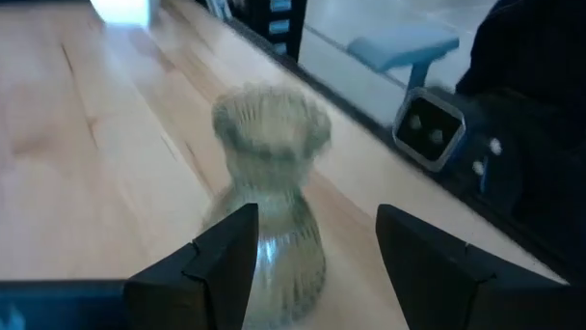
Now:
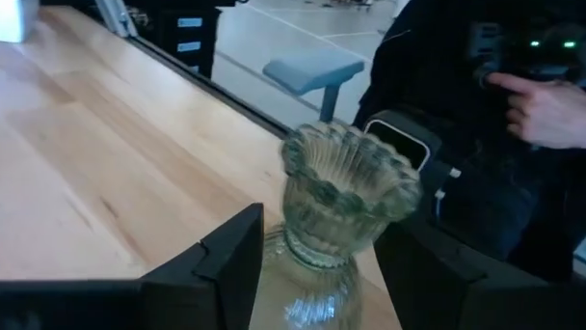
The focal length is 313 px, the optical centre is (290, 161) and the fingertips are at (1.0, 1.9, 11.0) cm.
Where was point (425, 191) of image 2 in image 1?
[454, 164]
